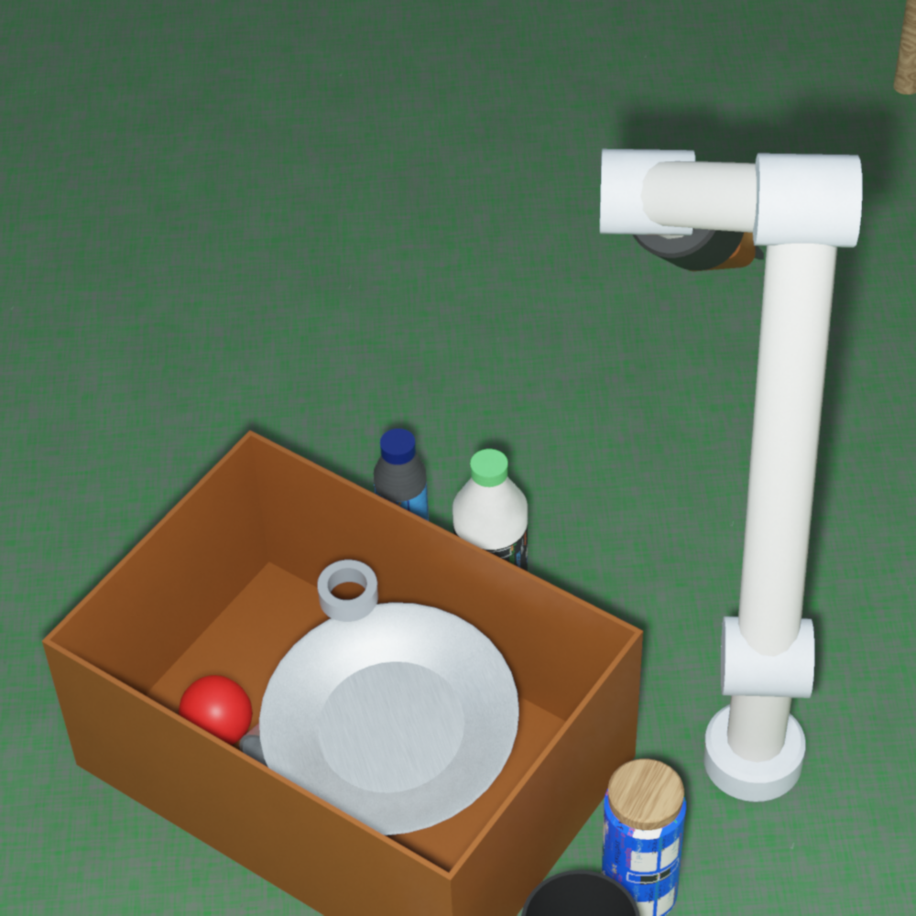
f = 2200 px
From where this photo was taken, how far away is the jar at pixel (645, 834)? 1.61 metres
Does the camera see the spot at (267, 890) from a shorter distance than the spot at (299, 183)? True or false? true
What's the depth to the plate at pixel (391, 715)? 1.74 metres
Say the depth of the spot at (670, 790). 1.61 metres
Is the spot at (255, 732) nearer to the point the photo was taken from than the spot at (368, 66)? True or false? true
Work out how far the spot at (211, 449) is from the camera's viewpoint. 2.05 metres
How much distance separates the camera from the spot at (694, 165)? 1.54 metres
